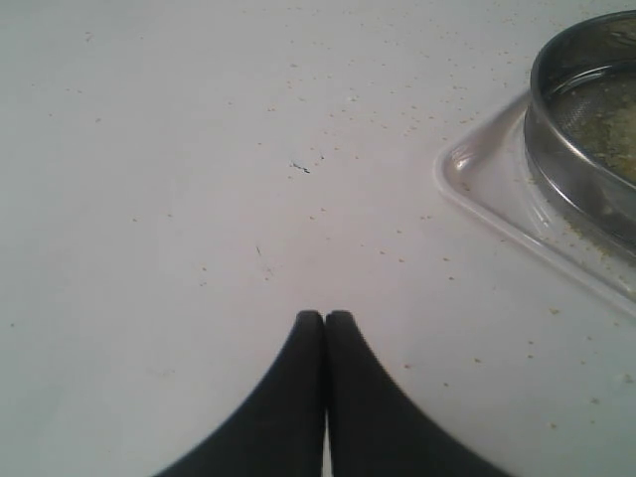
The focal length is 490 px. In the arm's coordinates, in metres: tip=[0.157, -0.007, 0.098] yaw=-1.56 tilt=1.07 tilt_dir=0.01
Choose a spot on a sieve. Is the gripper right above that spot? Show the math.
Sieve: at (579, 126)
Spot straight below the gripper: (315, 465)
Gap right in the picture ~ 0.170 m
Gap up in the picture ~ 0.201 m
Picture right, in the arm's axes = (cos(yaw), sin(yaw)) = (cos(-1.56), sin(-1.56)) = (0.011, -1.000)
Picture up, in the arm's axes = (-sin(yaw), cos(yaw)) = (1.000, 0.011)
Move = gap right * picture right + gap up * picture up = 0.170 * (0.011, -1.000) + 0.201 * (1.000, 0.011) = (0.203, -0.168) m
Goal = tip + move = (0.157, -0.007) + (0.203, -0.168) = (0.360, -0.175) m
Length of the move = sqrt(0.203**2 + (-0.168)**2) = 0.264 m
Lined up (within 0.02 m)? 0.264 >= 0.02, so no
